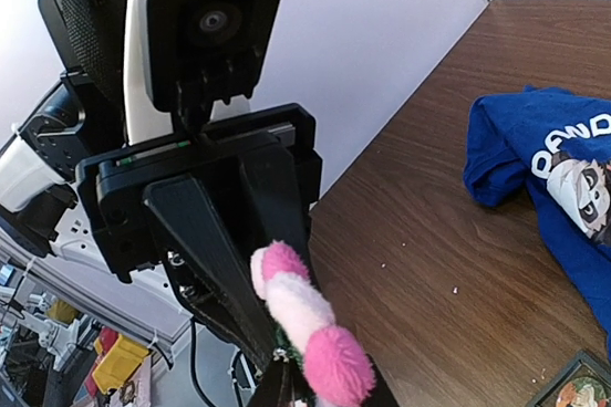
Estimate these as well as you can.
(1) Would nudging the round dark badge at column 581, row 403 a little to the right in the camera's view make the gap between the round dark badge at column 581, row 403 and the gripper larger or smaller?
a: larger b: smaller
Solution: a
(2) If the wrist turned the camera toward the garment at column 587, row 156, would it be turning left or right?
a: left b: right
Solution: b
(3) Should a person facing the camera turn right to look at the garment at column 587, row 156?
a: no b: yes
Solution: a
